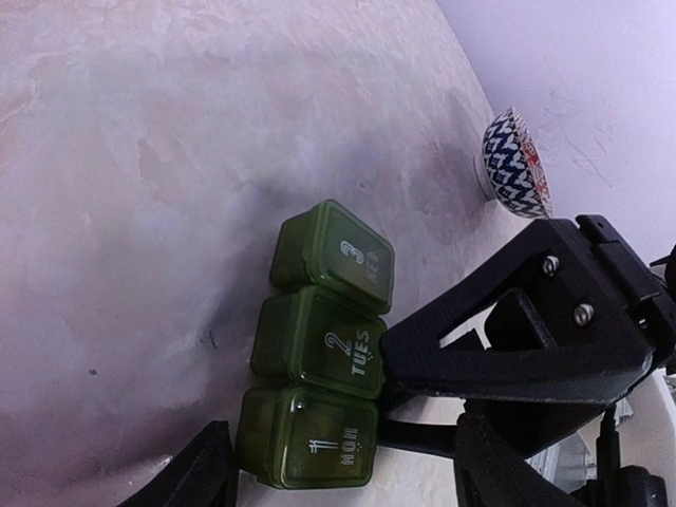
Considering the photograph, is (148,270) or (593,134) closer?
(148,270)

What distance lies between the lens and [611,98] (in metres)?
0.462

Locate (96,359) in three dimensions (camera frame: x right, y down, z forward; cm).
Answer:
(-6.1, 2.6, 7.7)

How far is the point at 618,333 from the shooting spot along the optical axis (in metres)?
0.084

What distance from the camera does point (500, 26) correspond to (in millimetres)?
503

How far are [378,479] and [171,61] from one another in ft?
0.610

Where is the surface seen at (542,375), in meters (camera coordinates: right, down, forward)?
(0.054, 0.032, 0.085)

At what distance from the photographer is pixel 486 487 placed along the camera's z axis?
0.227 ft

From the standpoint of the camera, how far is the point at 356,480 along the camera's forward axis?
3.93 inches

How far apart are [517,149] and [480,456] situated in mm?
275

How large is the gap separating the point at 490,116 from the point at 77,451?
0.556 metres

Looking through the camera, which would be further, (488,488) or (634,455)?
(634,455)

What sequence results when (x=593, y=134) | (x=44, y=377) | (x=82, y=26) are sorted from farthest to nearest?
1. (x=593, y=134)
2. (x=82, y=26)
3. (x=44, y=377)

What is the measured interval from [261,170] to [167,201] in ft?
0.137

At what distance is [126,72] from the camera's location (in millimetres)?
97

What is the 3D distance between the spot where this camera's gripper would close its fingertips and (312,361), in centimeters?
2.4

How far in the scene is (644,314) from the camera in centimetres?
9.5

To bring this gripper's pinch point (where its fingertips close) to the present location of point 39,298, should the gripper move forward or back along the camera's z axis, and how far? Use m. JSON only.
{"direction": "back", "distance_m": 0.025}

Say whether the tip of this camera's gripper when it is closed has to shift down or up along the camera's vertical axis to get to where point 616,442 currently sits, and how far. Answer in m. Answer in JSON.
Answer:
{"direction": "down", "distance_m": 0.023}

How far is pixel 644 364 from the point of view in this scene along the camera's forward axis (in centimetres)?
7.8

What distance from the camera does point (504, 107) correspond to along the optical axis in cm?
56.8

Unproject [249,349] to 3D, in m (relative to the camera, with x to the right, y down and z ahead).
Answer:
(-0.028, 0.030, 0.113)

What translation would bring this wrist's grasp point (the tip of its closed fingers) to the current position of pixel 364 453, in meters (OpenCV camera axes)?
(0.007, 0.011, 0.010)

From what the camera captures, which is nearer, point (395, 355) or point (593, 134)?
point (395, 355)

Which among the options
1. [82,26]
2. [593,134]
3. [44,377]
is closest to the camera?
[44,377]

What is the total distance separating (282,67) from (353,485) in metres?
0.171

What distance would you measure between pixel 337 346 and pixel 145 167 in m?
0.078
